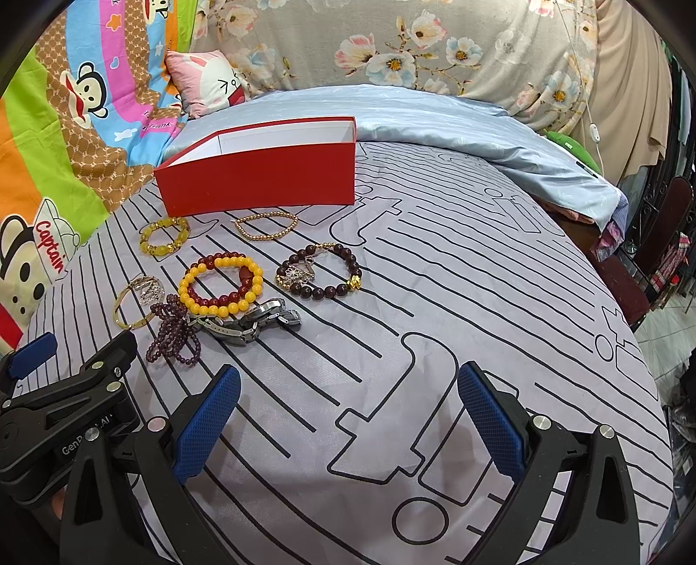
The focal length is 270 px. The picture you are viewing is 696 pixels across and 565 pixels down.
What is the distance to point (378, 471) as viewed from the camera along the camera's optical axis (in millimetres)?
103

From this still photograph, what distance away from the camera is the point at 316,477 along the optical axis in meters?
0.101

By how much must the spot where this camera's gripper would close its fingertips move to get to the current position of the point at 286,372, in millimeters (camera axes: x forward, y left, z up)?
(13, 36, -8)

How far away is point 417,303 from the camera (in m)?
0.176

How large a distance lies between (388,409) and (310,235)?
0.523 ft

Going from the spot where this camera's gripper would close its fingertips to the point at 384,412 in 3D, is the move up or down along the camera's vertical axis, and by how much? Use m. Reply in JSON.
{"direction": "down", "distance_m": 0.024}

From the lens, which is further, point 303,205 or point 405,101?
point 405,101

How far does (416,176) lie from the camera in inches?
12.79

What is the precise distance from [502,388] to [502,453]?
7.5 centimetres

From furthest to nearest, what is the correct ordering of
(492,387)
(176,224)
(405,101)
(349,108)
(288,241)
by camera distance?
(405,101), (349,108), (176,224), (288,241), (492,387)

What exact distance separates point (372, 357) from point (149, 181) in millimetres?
528

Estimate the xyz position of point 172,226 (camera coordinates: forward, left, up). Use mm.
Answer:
(256, 204, 77)

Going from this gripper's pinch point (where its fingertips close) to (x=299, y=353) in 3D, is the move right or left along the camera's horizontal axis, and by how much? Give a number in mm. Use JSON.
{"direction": "left", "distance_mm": 30}

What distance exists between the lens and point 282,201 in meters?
0.261

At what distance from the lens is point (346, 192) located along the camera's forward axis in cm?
25.5

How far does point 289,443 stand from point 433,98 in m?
1.203

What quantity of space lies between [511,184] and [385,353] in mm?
368

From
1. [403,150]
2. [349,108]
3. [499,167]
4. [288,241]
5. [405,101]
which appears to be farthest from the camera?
[405,101]

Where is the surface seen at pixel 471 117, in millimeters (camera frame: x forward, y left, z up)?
(715, -420, 601)

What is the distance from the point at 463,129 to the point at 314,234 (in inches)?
20.41

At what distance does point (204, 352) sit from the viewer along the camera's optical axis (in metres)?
0.149

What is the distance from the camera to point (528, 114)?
832mm

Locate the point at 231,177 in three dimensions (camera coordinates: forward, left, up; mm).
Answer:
(237, 119, 116)

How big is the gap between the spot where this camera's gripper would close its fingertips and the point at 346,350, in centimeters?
2.4

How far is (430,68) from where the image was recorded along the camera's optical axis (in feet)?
2.790

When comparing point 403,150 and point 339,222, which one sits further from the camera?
point 403,150

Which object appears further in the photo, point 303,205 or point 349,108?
point 349,108
